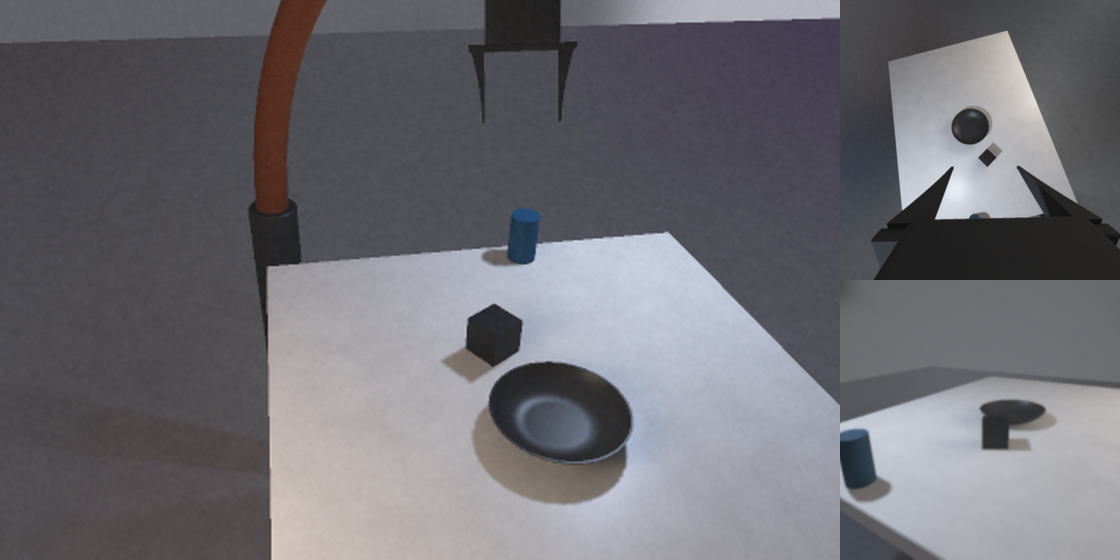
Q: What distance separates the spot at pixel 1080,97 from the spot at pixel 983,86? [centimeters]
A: around 139.6cm
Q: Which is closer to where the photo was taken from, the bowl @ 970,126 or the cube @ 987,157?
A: the cube
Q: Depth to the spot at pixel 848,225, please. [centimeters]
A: around 106.8cm
